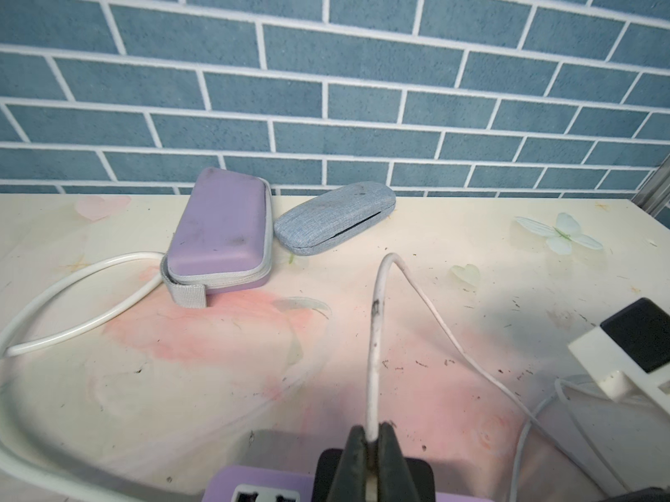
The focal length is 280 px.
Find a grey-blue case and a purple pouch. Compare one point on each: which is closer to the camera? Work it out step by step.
Grey-blue case: at (334, 216), depth ≈ 30.1 cm
Purple pouch: at (217, 258), depth ≈ 22.9 cm
Compare the depths: 22.9 < 30.1
Closer to the camera: purple pouch
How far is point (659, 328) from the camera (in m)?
0.125
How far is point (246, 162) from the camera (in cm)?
33.3
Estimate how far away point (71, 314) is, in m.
0.216
